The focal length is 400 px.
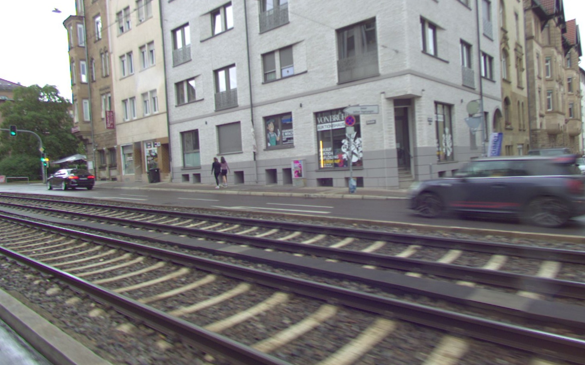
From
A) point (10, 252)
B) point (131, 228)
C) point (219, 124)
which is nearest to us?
point (10, 252)

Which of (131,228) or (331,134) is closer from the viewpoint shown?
(131,228)

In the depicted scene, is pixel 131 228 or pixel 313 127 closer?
pixel 131 228

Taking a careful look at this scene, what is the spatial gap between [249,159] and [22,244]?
14.6 m

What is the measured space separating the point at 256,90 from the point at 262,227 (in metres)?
14.3

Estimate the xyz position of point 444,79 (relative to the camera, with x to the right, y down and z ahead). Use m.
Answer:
(7.36, -4.85, 18.97)

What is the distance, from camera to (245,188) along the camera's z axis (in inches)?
853

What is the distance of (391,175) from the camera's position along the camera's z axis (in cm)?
1706

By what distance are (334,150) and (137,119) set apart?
62.8 feet

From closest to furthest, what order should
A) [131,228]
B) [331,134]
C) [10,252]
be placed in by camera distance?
1. [10,252]
2. [131,228]
3. [331,134]

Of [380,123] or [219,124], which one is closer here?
[380,123]

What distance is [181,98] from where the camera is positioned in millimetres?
27940

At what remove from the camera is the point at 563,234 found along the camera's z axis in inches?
237

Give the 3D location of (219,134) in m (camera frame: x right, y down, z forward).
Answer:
(-4.55, -2.92, 24.78)

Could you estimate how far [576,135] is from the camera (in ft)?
181

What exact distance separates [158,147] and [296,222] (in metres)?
22.8

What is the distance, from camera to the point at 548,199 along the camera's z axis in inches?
300

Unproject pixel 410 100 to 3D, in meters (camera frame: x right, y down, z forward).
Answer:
(5.23, -3.54, 17.46)

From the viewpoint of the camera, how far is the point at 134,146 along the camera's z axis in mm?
32249

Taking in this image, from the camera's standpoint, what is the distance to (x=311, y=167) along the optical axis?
19874 millimetres

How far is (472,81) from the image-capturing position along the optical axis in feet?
73.4

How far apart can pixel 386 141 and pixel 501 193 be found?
8986 millimetres

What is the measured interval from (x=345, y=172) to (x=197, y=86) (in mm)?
12742
